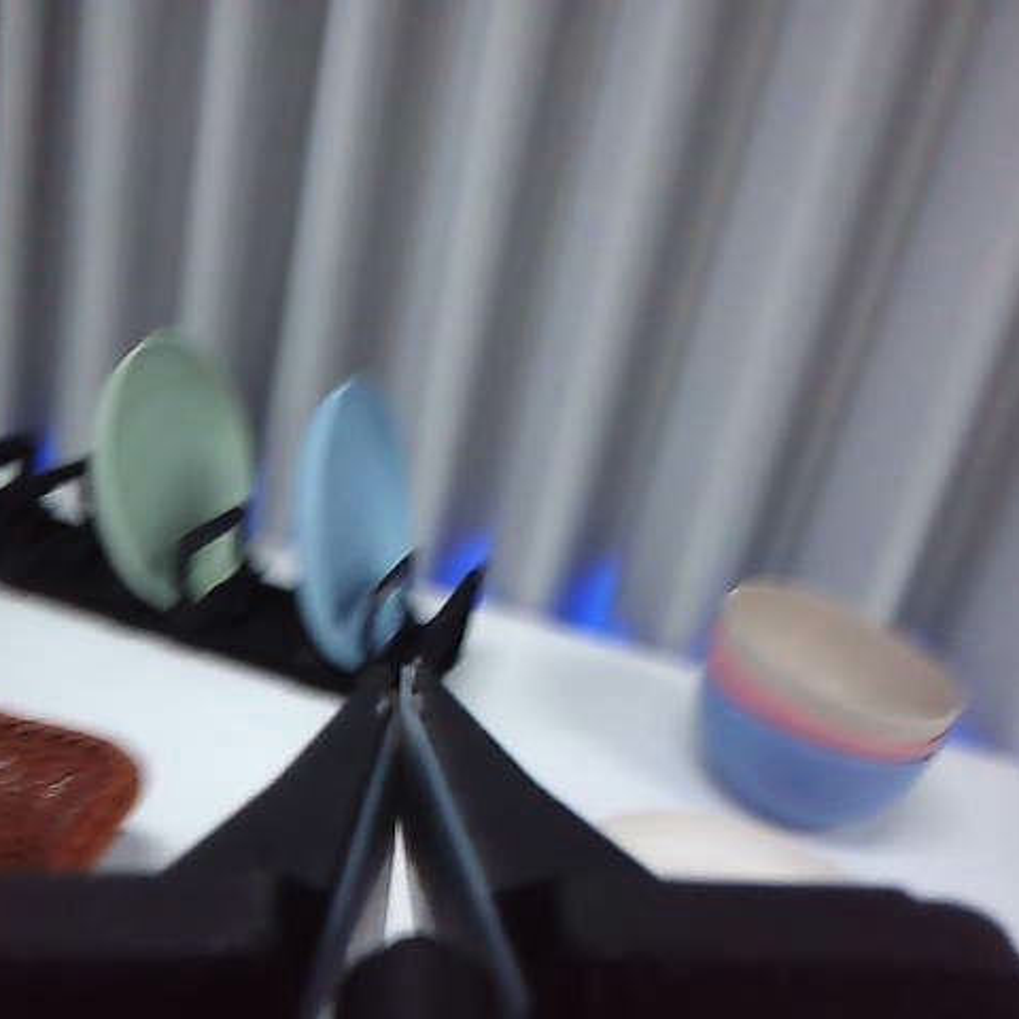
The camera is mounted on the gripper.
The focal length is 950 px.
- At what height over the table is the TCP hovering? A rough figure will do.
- ~26 cm
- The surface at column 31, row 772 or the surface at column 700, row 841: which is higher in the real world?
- the surface at column 31, row 772
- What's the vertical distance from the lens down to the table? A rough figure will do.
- ~33 cm
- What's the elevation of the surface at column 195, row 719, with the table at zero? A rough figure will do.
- ~0 cm
